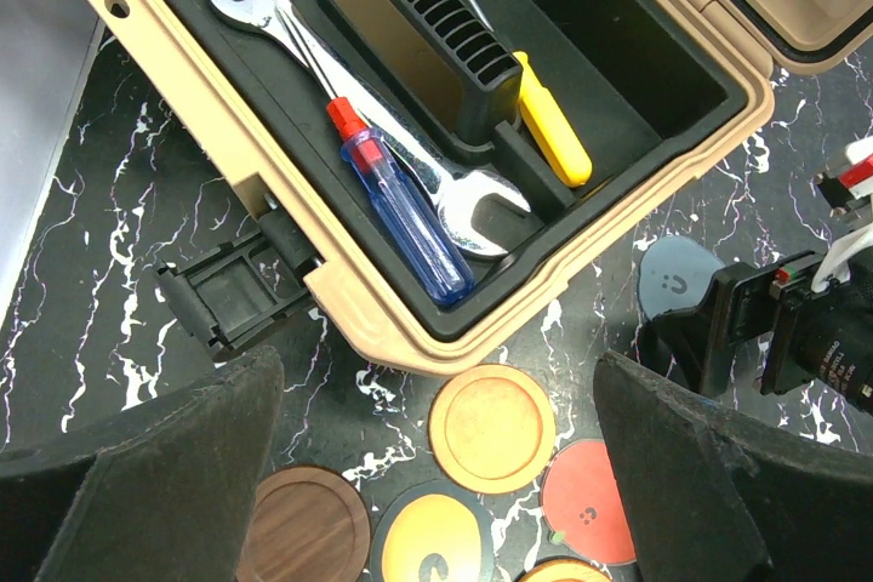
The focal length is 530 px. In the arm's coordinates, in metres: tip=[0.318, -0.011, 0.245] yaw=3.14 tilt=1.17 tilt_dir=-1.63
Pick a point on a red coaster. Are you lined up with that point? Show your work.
Red coaster: pixel (581, 502)
Where the gripper would land, going straight down: (399, 413)
Error right in the picture ≈ 0.129 m
Error up in the picture ≈ -0.060 m
Picture right, in the arm's axes = (cos(yaw), sin(yaw)) = (cos(3.14), sin(3.14)) = (-1.000, 0.002)
Picture up, in the arm's axes = (-sin(yaw), cos(yaw)) = (-0.002, -1.000)
Move = error right · picture right + error up · picture up = 0.129 · (-1.000, 0.002) + (-0.060) · (-0.002, -1.000) = (-0.129, 0.060) m
Target = tip + move = (0.318, -0.011) + (-0.129, 0.060) = (0.189, 0.049) m
Distance to move = √((-0.129)² + 0.060²) = 0.142 m
Lined up (within 0.02 m)? 0.142 ≥ 0.02, so no
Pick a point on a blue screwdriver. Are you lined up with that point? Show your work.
Blue screwdriver: pixel (431, 254)
Where the gripper would land, going straight down: (399, 413)
Error right in the picture ≈ 0.007 m
Error up in the picture ≈ 0.066 m
Picture right, in the arm's axes = (cos(yaw), sin(yaw)) = (cos(3.14), sin(3.14)) = (-1.000, 0.002)
Picture up, in the arm's axes = (-sin(yaw), cos(yaw)) = (-0.002, -1.000)
Move = error right · picture right + error up · picture up = 0.007 · (-1.000, 0.002) + 0.066 · (-0.002, -1.000) = (-0.007, -0.066) m
Target = tip + move = (0.318, -0.011) + (-0.007, -0.066) = (0.311, -0.077) m
Distance to move = √((-0.007)² + (-0.066)²) = 0.066 m
Lined up (within 0.02 m)? 0.066 ≥ 0.02, so no
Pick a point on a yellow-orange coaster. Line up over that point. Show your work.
Yellow-orange coaster: pixel (491, 417)
Where the gripper would land, going straight down: (399, 413)
Error right in the picture ≈ 0.065 m
Error up in the picture ≈ -0.002 m
Picture right, in the arm's axes = (cos(yaw), sin(yaw)) = (cos(3.14), sin(3.14)) = (-1.000, 0.002)
Picture up, in the arm's axes = (-sin(yaw), cos(yaw)) = (-0.002, -1.000)
Move = error right · picture right + error up · picture up = 0.065 · (-1.000, 0.002) + (-0.002) · (-0.002, -1.000) = (-0.065, 0.002) m
Target = tip + move = (0.318, -0.011) + (-0.065, 0.002) = (0.253, -0.009) m
Distance to move = √((-0.065)² + 0.002²) = 0.065 m
Lined up already (within 0.02 m)? 0.065 ≥ 0.02, so no
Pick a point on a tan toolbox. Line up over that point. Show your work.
Tan toolbox: pixel (663, 96)
Where the gripper would land, going straight down: (399, 413)
Error right in the picture ≈ 0.135 m
Error up in the picture ≈ 0.162 m
Picture right, in the arm's axes = (cos(yaw), sin(yaw)) = (cos(3.14), sin(3.14)) = (-1.000, 0.002)
Picture up, in the arm's axes = (-sin(yaw), cos(yaw)) = (-0.002, -1.000)
Move = error right · picture right + error up · picture up = 0.135 · (-1.000, 0.002) + 0.162 · (-0.002, -1.000) = (-0.135, -0.162) m
Target = tip + move = (0.318, -0.011) + (-0.135, -0.162) = (0.183, -0.173) m
Distance to move = √((-0.135)² + (-0.162)²) = 0.211 m
Lined up already (within 0.02 m)? 0.211 ≥ 0.02, so no
